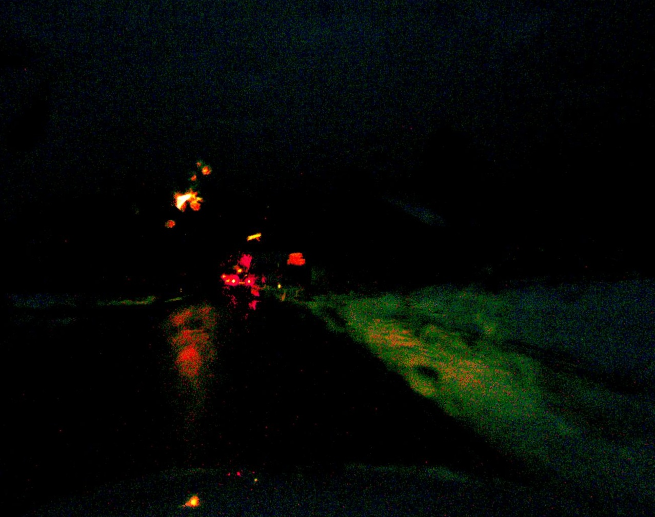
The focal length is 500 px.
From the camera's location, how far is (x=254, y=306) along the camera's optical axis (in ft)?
75.4

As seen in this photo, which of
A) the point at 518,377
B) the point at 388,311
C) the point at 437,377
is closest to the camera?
the point at 518,377

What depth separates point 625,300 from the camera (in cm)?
1546

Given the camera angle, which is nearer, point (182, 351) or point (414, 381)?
point (414, 381)

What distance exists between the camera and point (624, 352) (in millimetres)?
7748

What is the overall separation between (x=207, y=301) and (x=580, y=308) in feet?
62.5

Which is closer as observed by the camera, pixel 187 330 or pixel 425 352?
pixel 425 352

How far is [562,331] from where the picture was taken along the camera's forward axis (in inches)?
408

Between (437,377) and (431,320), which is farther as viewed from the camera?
(431,320)

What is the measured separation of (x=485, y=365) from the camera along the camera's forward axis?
722 centimetres

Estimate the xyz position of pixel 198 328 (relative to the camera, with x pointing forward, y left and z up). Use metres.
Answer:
(13.69, 3.66, -1.92)

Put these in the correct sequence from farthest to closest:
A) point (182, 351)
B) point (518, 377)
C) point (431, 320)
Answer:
point (431, 320), point (182, 351), point (518, 377)

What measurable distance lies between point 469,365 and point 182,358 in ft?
16.1

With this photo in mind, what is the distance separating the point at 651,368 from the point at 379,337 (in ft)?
17.7

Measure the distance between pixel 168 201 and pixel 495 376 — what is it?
47.1m

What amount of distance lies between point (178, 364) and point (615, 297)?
1366 cm

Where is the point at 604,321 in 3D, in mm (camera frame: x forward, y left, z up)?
(11367, -6067, -1378)

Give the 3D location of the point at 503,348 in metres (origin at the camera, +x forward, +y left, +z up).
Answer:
(8.04, -2.75, -1.41)

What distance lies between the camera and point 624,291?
57.2 feet

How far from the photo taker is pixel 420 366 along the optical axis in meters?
7.73

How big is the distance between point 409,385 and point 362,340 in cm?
408

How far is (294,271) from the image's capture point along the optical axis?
31.1m

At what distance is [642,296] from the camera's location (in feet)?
51.5
